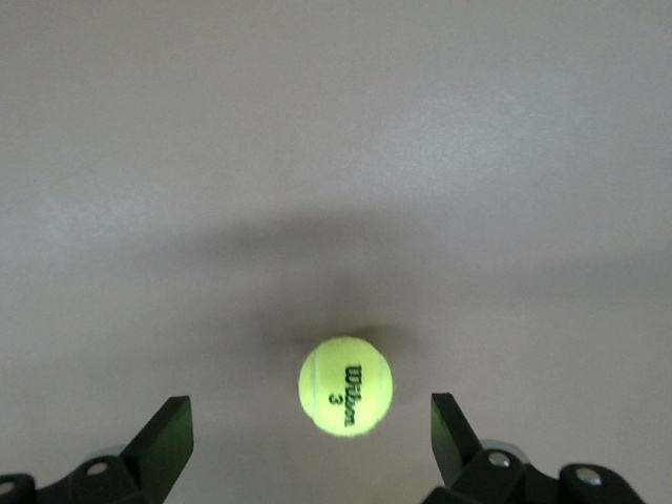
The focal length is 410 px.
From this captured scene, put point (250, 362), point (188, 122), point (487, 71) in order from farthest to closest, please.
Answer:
point (250, 362)
point (188, 122)
point (487, 71)

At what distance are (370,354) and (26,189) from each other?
307 millimetres

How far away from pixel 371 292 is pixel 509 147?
145mm

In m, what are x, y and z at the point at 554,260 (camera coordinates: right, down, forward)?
(0.158, 0.005, 0.296)

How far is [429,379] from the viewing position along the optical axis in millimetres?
319

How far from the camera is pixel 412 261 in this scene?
1.007ft

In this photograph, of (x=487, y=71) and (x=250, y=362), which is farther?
(x=250, y=362)

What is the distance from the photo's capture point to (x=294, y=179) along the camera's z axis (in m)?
0.307

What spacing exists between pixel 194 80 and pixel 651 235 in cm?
35.1

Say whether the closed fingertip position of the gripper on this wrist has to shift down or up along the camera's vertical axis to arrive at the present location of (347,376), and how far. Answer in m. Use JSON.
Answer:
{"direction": "down", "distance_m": 0.022}

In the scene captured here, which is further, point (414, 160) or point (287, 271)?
point (287, 271)

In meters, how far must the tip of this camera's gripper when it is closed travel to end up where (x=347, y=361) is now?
0.114

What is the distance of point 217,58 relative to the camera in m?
0.299

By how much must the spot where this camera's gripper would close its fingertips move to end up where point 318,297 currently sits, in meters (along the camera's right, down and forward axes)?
(-0.005, -0.025, 0.155)

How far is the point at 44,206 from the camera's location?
331mm

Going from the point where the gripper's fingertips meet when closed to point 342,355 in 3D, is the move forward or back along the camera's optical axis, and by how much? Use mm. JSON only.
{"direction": "forward", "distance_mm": 115}

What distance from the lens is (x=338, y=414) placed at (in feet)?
0.883

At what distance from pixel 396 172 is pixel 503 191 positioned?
0.257 feet

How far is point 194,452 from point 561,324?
1.047 ft

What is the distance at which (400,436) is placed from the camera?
32.9 cm

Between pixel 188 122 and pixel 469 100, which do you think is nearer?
pixel 469 100

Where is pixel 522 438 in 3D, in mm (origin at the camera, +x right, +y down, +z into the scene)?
(145, 146, 319)

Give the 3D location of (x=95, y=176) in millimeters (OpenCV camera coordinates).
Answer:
(-195, -62, 323)

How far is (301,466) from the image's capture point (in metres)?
0.343

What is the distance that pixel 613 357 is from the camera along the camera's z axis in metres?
0.302

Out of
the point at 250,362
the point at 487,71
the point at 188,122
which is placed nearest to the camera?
the point at 487,71

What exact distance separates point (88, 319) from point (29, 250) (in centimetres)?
7.5
